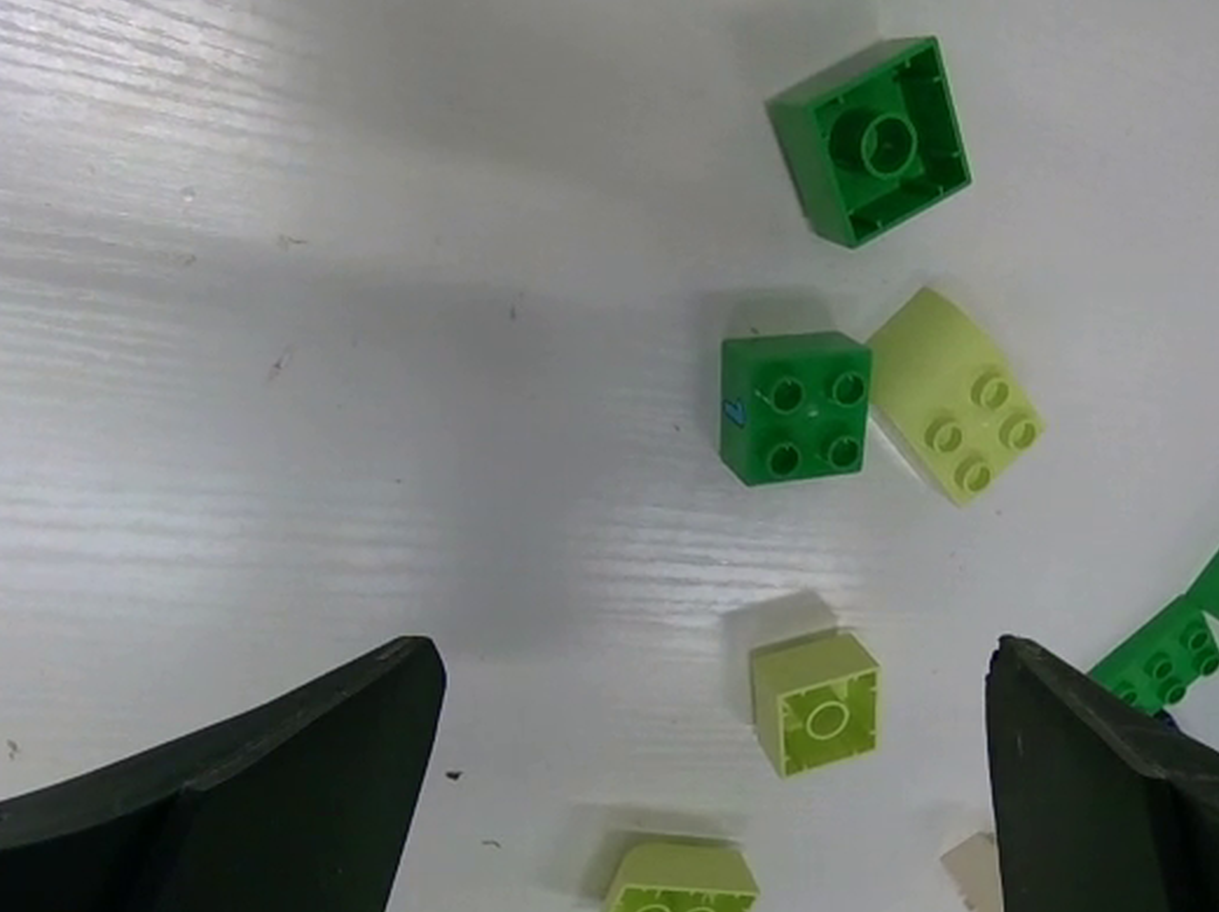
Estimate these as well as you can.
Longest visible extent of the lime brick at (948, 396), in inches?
I'd say 2 in.
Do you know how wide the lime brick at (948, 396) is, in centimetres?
I'd put it at 3 cm.
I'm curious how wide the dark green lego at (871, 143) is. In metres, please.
That'd be about 0.04 m.
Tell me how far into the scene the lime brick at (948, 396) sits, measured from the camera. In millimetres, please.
The camera is 230 mm from the lime brick at (948, 396).
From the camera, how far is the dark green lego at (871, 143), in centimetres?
The depth is 20 cm.
